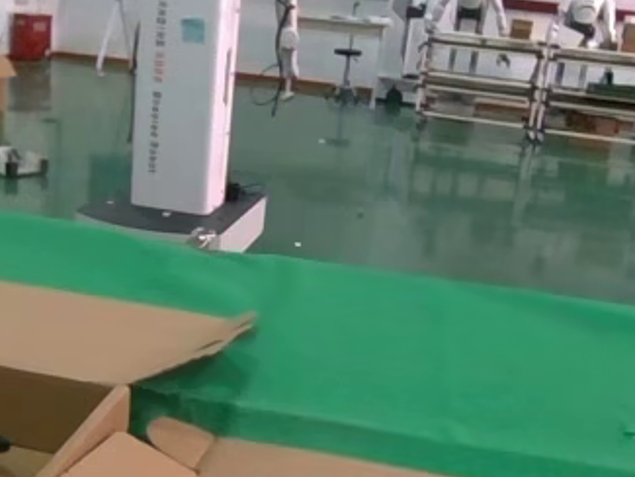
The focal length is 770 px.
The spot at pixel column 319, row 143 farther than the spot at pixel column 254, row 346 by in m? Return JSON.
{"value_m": 4.63}
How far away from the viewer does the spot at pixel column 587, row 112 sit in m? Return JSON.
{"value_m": 6.01}
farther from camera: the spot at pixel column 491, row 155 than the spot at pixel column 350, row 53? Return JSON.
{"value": false}
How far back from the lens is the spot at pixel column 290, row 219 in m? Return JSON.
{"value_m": 3.66}
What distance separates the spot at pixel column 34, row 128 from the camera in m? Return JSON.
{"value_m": 4.87}
